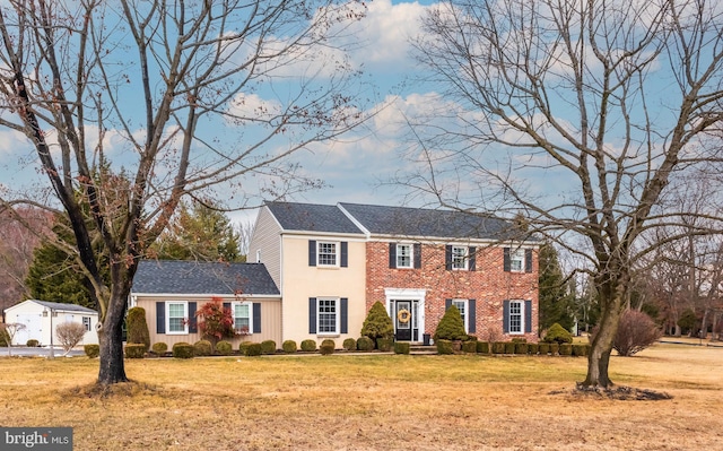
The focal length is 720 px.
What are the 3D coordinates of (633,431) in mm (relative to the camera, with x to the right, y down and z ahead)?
(3967, 3002, 10453)

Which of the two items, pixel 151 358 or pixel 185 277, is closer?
pixel 151 358

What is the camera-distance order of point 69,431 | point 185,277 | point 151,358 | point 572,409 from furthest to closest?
point 185,277 > point 151,358 > point 572,409 > point 69,431

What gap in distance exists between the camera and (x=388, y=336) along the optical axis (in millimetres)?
29781

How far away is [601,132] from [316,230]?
17.1 meters

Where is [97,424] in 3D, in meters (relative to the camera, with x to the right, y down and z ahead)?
(-3.80, 2.86, 10.30)

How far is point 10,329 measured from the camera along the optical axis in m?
30.1

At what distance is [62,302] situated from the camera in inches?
1510

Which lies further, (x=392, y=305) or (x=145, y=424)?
(x=392, y=305)

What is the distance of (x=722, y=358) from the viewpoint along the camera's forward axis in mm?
31625

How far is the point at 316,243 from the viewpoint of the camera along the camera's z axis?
98.2 feet

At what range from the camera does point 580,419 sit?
1145cm

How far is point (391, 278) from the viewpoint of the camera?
3116 centimetres

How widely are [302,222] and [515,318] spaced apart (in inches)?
438

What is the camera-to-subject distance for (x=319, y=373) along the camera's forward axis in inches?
776

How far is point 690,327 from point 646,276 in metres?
43.6

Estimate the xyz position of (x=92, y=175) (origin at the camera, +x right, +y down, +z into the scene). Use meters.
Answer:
(-5.15, -0.95, 13.67)

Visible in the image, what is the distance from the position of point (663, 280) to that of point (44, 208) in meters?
12.9

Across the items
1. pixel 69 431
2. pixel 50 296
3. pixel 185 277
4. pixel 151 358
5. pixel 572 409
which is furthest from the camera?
pixel 50 296

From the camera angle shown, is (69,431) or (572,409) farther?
(572,409)

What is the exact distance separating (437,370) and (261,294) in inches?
396

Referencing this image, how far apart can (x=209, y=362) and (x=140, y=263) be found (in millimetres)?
8596

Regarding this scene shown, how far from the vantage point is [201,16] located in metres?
12.7
